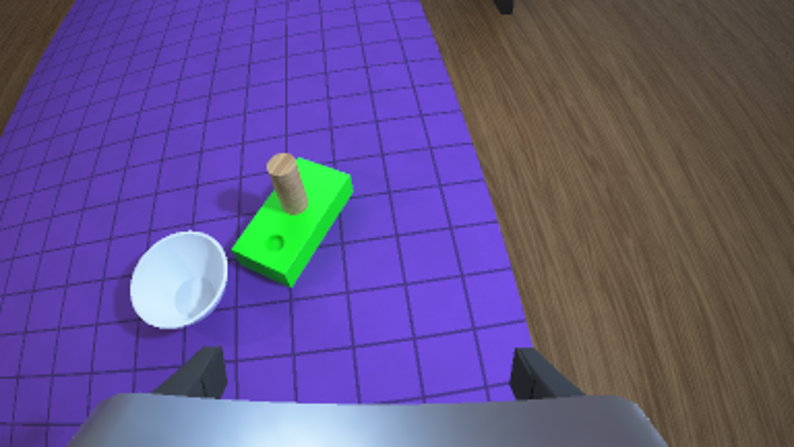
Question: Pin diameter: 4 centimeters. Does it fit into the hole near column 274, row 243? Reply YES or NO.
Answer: NO.

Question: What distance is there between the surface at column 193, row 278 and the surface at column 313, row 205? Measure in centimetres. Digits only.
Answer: 13

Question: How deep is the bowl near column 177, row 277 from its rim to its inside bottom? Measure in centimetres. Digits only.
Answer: 4

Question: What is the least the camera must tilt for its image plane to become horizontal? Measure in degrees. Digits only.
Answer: 34

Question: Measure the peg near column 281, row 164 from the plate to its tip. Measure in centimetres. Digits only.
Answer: 6

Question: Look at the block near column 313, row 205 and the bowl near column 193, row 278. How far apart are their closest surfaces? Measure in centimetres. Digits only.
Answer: 1

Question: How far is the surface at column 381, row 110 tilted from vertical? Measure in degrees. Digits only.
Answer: 90

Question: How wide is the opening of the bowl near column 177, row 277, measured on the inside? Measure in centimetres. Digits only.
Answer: 9

